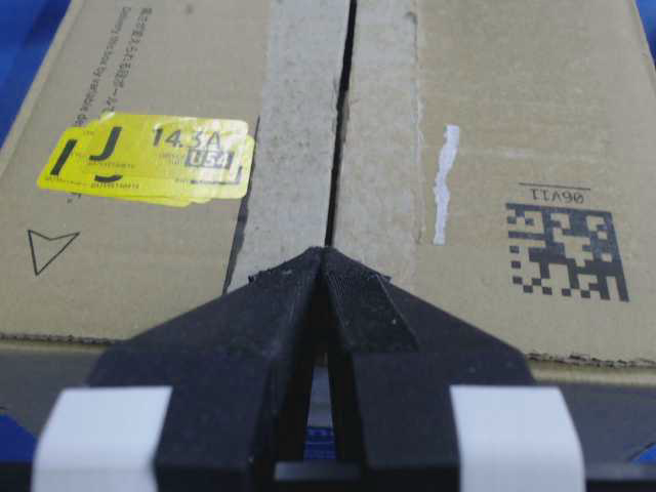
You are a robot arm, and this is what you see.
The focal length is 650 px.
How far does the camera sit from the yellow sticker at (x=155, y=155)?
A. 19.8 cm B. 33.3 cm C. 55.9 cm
A.
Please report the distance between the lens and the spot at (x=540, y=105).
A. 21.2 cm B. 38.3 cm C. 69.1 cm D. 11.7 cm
A.
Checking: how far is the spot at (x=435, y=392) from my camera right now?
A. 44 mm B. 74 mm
B.
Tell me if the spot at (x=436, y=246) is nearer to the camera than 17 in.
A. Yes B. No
A.
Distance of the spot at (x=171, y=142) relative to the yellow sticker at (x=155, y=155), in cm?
0.7 cm
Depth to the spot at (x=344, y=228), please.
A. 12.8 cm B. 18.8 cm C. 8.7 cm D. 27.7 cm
B.
